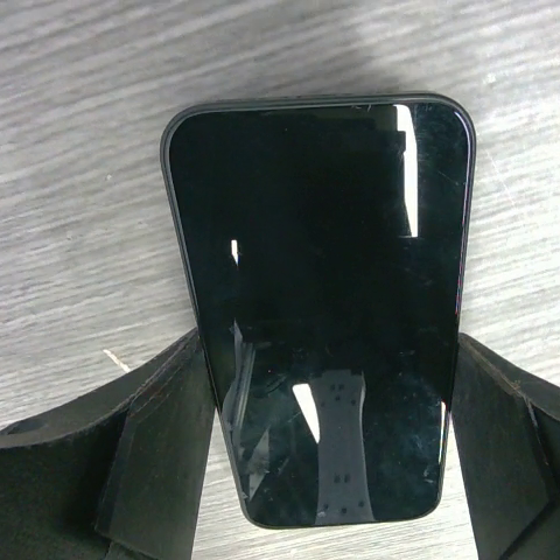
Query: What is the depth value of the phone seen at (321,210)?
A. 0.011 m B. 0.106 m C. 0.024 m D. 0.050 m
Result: B
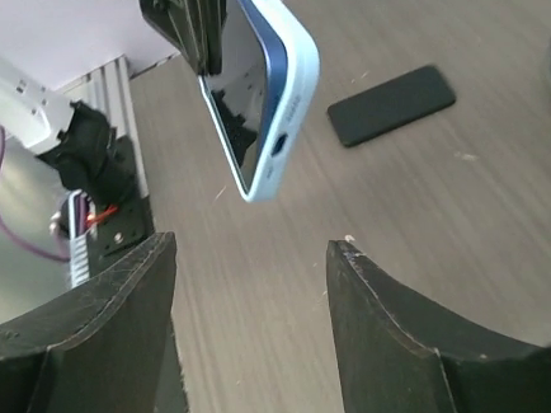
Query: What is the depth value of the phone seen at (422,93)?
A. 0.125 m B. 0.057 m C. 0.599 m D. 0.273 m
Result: C
